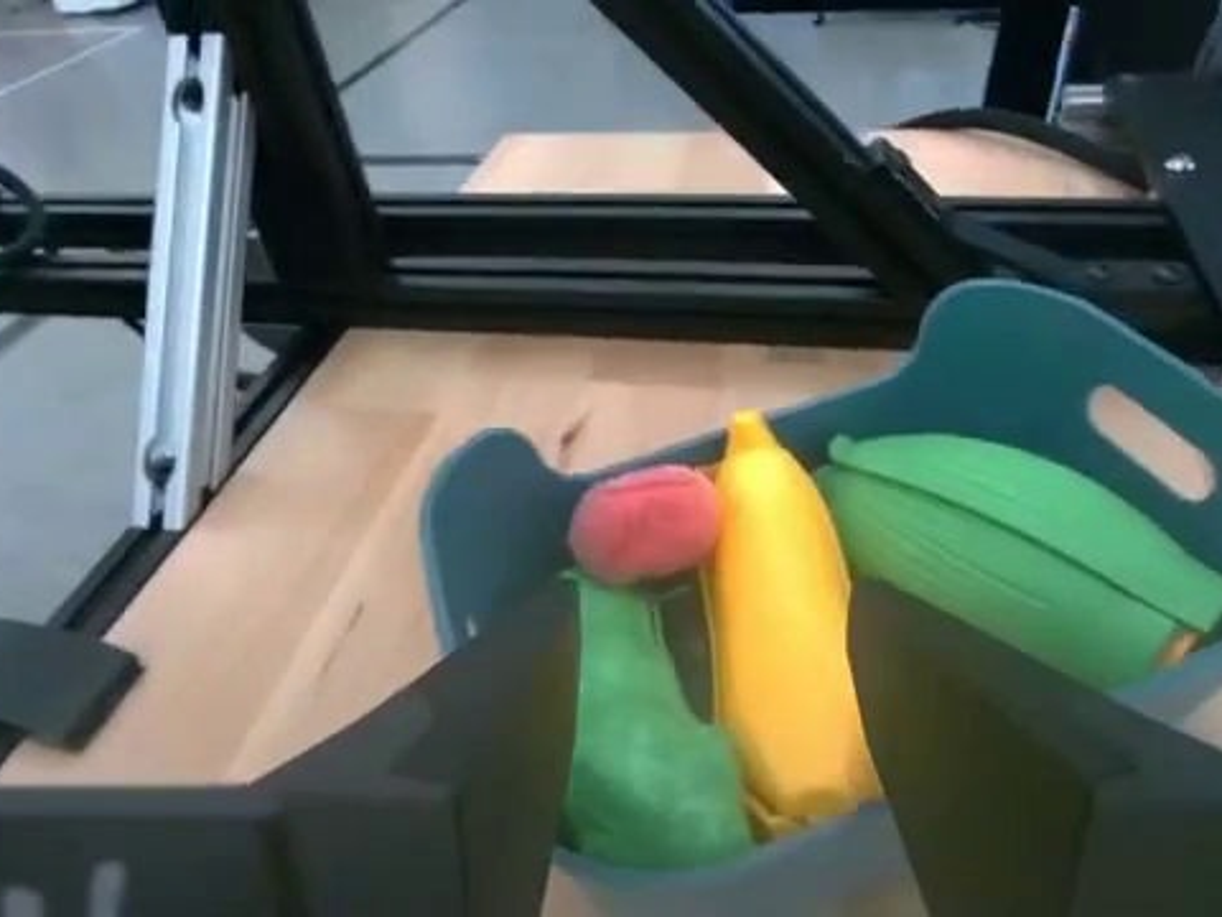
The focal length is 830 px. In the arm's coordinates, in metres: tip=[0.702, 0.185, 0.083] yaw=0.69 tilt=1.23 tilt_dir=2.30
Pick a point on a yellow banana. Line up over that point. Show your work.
Yellow banana: pixel (782, 625)
Spot straight below the gripper: (739, 764)
Error right in the image ≈ 0.009 m
Error up in the image ≈ 0.027 m
Image right, in the arm's axes = (cos(yaw), sin(yaw)) = (cos(0.69), sin(0.69)) = (0.771, 0.637)
Image up, in the arm's axes = (-sin(yaw), cos(yaw)) = (-0.637, 0.771)
Move = error right * image right + error up * image up = 0.009 * (0.771, 0.637) + 0.027 * (-0.637, 0.771) = (-0.010, 0.027) m
New position = tip + move = (0.702, 0.185) + (-0.010, 0.027) = (0.692, 0.212) m
Distance to move = sqrt((-0.010)^2 + 0.027^2) = 0.029 m
Lined up already (within 0.02 m)? 0.029 >= 0.02, so no
